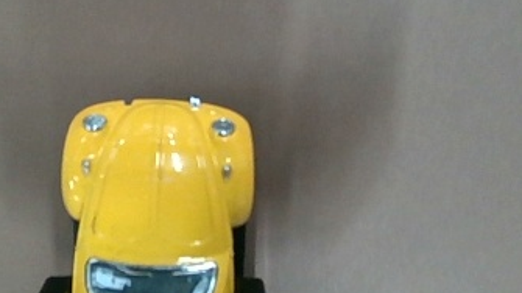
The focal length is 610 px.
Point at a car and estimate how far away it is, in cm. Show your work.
Location: (153, 278)
Endpoints: (72, 281), (232, 281)
Apparent size = 232 - 72 = 160 px
True size ≈ 3.6 cm
Distance = focal length * true size / apparent size = 610 * 3.6 / 160 = 13.7 cm
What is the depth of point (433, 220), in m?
0.156
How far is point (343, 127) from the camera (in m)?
0.156
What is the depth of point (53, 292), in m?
0.147
